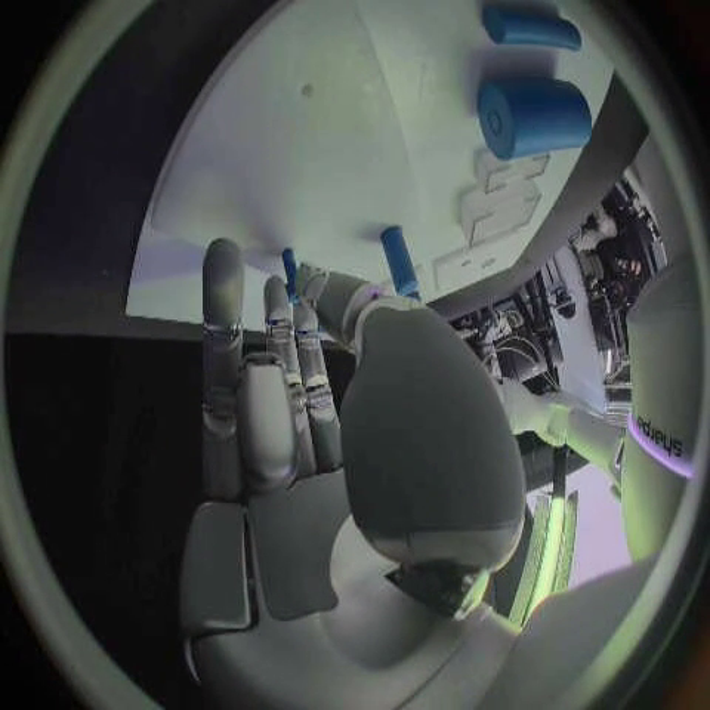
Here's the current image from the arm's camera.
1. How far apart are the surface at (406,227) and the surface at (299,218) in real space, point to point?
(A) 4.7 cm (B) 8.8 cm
B
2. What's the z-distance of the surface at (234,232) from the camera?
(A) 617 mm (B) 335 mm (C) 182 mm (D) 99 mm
D
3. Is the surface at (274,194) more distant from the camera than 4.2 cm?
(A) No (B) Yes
B
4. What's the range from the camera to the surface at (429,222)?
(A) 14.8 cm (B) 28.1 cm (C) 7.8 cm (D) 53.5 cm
A
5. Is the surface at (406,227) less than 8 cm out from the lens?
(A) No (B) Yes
A
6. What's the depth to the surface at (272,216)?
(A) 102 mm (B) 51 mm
A
